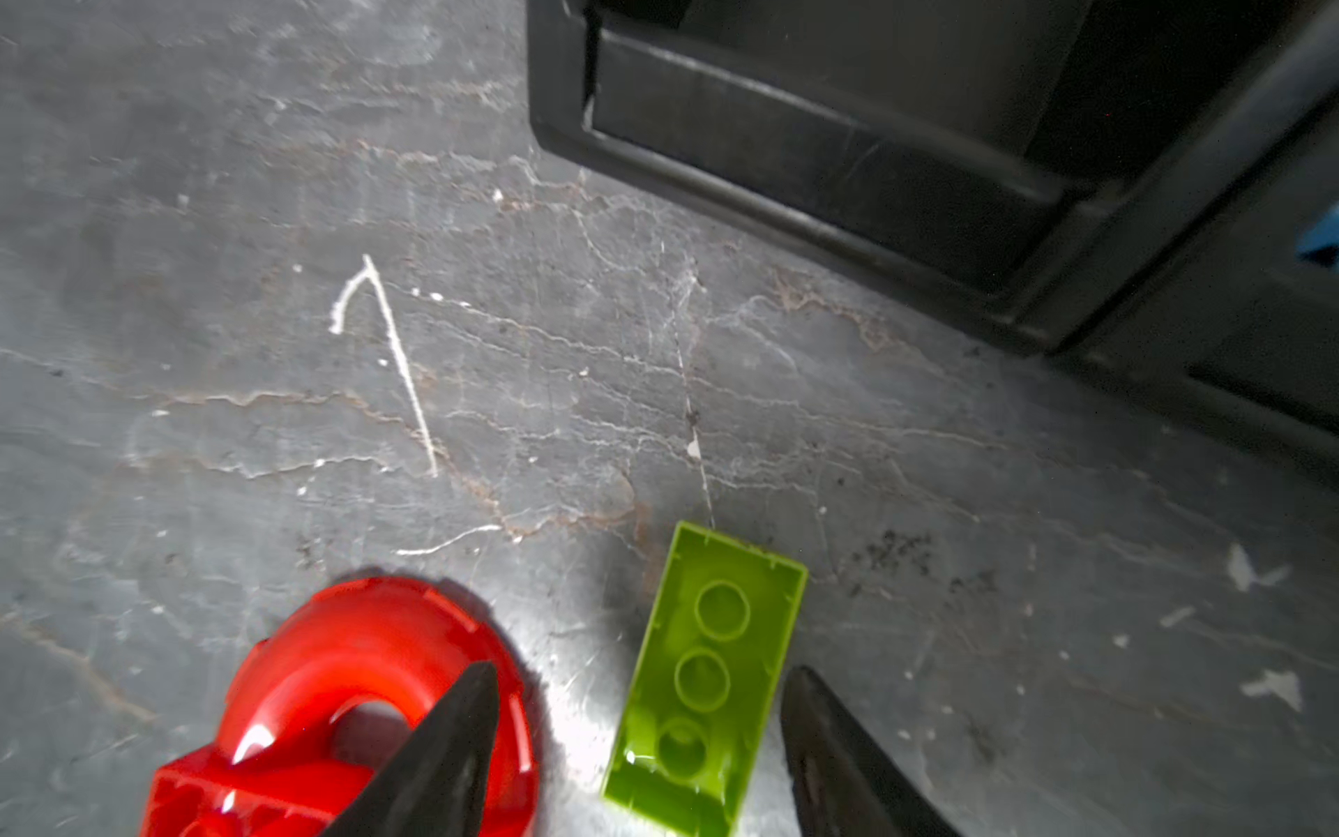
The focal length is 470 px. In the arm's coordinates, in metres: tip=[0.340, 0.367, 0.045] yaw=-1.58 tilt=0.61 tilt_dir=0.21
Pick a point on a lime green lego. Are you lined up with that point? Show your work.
Lime green lego: pixel (727, 600)
Where the gripper would land if it went straight down: (649, 648)
Gap right in the image ≈ 0.020 m
Gap up in the image ≈ 0.011 m
Image right, in the arm's axes = (cos(yaw), sin(yaw)) = (cos(-1.58), sin(-1.58)) = (-0.009, -1.000)
Image up, in the arm's axes = (-sin(yaw), cos(yaw)) = (1.000, -0.009)
Move = gap right · image right + gap up · image up = 0.020 · (-0.009, -1.000) + 0.011 · (1.000, -0.009) = (0.011, -0.020) m
New position = tip + move = (0.340, 0.367) + (0.011, -0.020) = (0.351, 0.347) m
Distance to move = √(0.011² + (-0.020)²) = 0.023 m
Lined up (within 0.02 m)? 0.023 ≥ 0.02, so no
